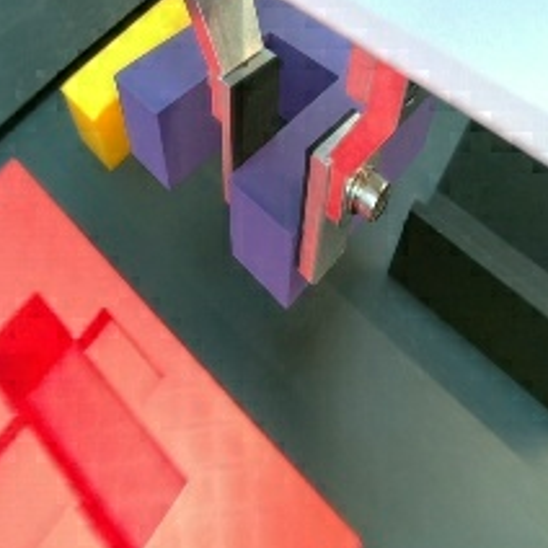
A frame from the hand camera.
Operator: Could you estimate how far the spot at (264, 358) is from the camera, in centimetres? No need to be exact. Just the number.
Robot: 23
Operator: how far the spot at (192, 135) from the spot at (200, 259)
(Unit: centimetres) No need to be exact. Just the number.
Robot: 8
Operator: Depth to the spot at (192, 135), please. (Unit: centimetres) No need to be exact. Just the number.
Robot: 20
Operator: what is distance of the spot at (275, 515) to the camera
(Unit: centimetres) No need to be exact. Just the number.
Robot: 15
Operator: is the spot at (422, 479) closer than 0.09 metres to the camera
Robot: nope
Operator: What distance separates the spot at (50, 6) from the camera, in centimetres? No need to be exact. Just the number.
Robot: 31
